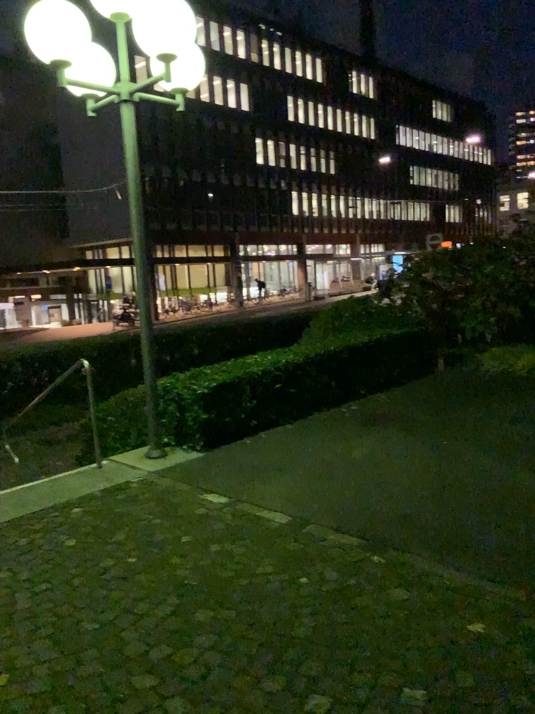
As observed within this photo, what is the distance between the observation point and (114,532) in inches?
150

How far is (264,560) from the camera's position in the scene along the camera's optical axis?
3.29 metres

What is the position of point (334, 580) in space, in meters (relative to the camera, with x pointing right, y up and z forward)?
(0.35, -1.17, 3.01)

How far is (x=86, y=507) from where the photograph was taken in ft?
14.1

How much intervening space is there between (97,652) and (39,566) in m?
1.06

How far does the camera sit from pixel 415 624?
2562 millimetres

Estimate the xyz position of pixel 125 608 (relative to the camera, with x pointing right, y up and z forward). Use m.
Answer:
(-0.68, -1.25, 2.88)

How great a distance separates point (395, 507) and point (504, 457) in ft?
4.69

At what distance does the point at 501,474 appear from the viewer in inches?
175

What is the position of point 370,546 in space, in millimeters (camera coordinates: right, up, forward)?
(591, -1118, 3369)

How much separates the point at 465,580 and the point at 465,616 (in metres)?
0.33

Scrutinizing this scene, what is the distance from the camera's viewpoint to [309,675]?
7.52ft

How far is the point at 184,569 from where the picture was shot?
128 inches

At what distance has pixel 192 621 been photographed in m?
2.71

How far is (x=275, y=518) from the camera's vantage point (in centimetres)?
388
